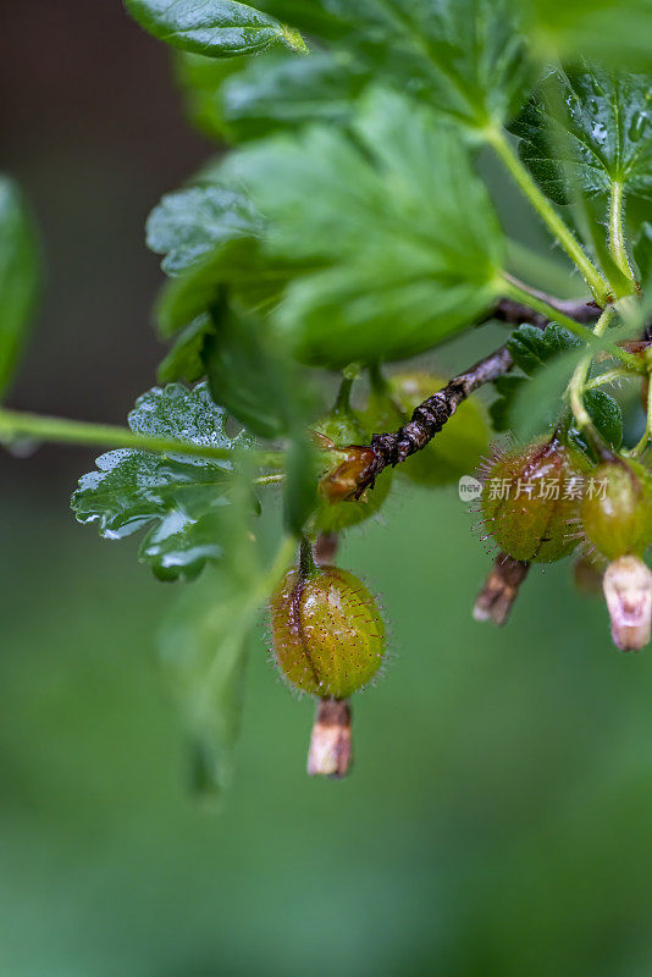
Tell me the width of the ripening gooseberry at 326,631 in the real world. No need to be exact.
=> 1 centimetre
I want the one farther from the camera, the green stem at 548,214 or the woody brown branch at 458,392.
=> the woody brown branch
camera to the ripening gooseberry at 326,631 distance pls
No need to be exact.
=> 16 centimetres
